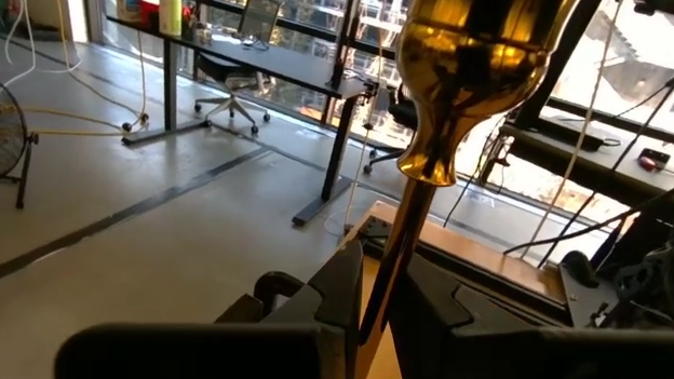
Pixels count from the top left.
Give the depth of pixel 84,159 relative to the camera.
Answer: I'd say 209 cm.
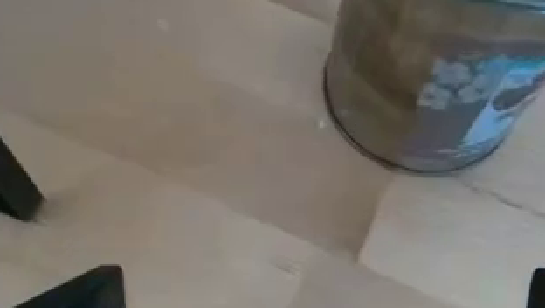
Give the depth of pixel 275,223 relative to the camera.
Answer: I'd say 20 cm.
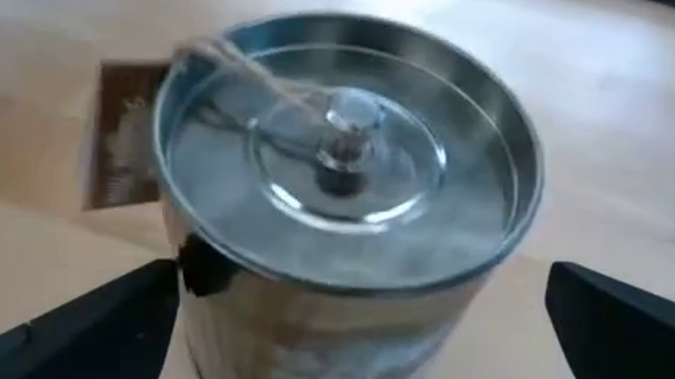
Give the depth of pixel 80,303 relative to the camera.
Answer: I'd say 8 cm.
